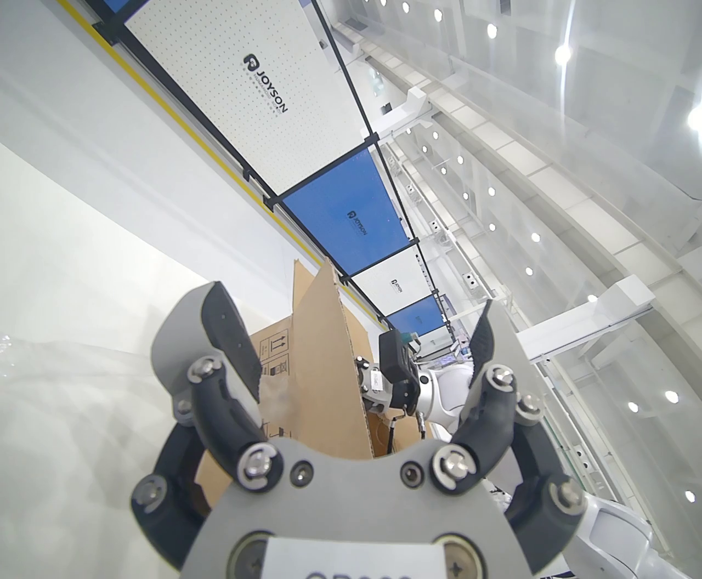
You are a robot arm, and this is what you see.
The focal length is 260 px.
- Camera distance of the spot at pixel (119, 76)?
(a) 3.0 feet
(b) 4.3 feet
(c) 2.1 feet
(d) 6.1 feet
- b
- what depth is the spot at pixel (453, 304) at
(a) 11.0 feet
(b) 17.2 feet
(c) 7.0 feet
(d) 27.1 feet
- d
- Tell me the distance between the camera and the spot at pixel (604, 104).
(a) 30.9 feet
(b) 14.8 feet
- b
